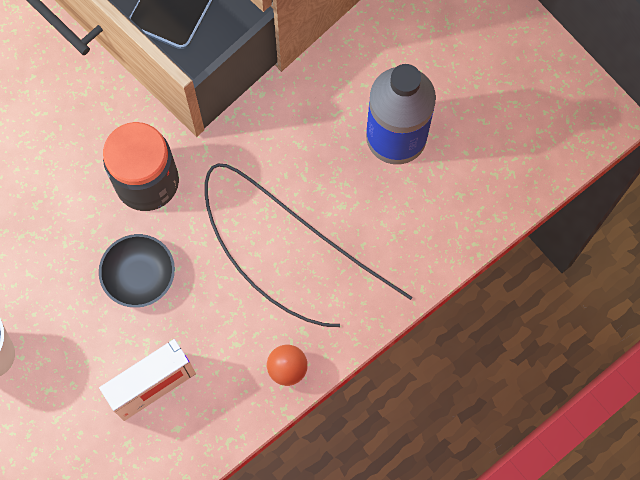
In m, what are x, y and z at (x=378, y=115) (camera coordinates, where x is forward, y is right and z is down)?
(1.268, 0.060, -0.128)

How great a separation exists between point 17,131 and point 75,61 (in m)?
0.10

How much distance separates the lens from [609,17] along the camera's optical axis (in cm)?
131.8

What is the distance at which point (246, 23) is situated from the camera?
4.630 feet

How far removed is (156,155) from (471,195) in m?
0.35

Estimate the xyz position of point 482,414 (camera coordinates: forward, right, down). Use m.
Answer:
(1.907, 0.251, 0.269)

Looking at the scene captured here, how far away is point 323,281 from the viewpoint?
1334 mm

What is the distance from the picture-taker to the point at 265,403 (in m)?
1.30

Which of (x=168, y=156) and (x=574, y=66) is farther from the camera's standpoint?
(x=574, y=66)

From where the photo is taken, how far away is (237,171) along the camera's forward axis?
136.5cm

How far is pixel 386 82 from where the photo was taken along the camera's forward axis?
4.118ft

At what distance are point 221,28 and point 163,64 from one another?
0.585ft

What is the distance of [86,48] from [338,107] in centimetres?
28.5

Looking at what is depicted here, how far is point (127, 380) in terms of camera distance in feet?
4.04

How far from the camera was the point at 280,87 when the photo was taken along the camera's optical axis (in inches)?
55.04

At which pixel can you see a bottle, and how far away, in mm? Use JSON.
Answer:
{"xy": [400, 114], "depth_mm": 1255}

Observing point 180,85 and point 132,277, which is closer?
point 180,85
